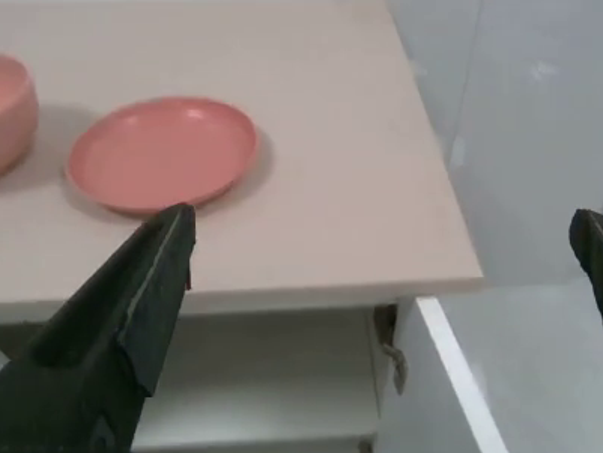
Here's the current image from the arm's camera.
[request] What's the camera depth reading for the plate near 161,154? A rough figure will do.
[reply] 50 centimetres
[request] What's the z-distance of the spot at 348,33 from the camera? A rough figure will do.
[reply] 70 centimetres
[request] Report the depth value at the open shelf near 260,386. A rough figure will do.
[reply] 73 centimetres
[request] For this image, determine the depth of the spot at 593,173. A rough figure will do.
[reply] 111 centimetres
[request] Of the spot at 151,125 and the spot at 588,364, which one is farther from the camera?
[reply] the spot at 588,364
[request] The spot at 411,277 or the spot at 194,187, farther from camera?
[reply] the spot at 194,187
